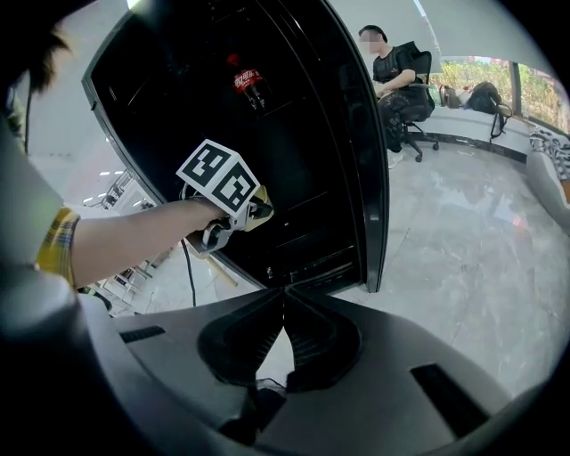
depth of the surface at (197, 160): 15.2 centimetres.
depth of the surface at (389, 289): 46.0 centimetres.
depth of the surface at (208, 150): 15.5 centimetres.
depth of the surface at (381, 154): 14.3 centimetres.
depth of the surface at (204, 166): 15.0 centimetres.
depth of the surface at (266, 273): 45.6 centimetres.
